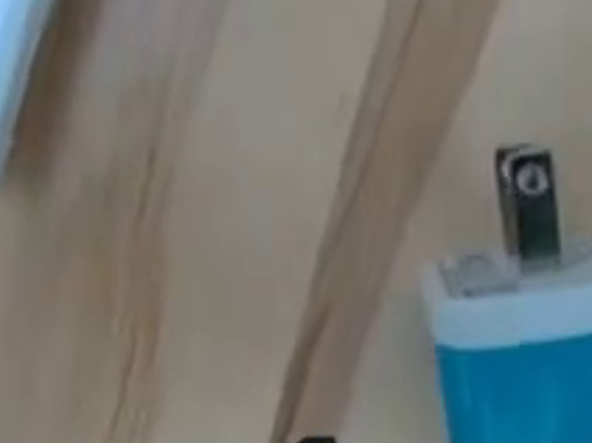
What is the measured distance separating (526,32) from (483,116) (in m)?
0.014

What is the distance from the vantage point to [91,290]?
15.7 cm

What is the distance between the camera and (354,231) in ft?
0.496

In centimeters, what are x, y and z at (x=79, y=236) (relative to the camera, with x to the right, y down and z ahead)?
(-3.5, 0.3, 15.6)

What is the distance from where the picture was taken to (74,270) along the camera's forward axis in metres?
0.157

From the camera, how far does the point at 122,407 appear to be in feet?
0.527

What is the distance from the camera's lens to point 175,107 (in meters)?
0.150

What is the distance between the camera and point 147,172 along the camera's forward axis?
15.3cm

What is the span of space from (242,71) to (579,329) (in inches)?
2.63

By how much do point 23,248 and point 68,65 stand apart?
3.1 centimetres

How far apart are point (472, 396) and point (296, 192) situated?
0.156 feet

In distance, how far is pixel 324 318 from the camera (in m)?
0.154

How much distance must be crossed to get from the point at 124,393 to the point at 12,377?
20mm

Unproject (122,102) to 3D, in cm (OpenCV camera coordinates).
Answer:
(-2.7, -1.9, 15.1)

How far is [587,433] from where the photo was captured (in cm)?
12.0

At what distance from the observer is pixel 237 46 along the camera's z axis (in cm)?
14.8

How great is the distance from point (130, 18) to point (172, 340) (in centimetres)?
5.3

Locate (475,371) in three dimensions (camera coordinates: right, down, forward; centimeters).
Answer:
(2.4, 2.0, 12.0)
